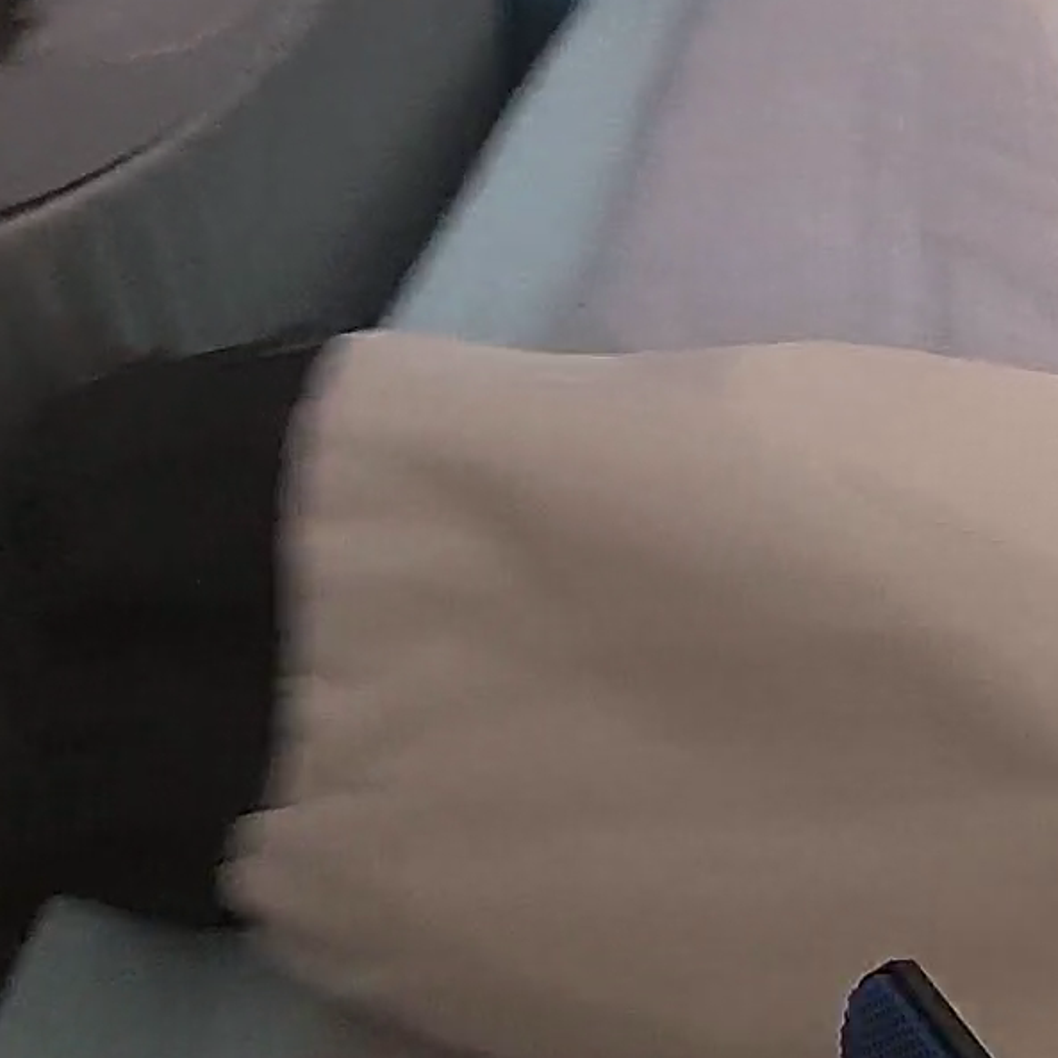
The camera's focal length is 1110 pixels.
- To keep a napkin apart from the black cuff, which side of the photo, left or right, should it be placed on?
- right
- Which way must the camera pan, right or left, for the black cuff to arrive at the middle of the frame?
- left
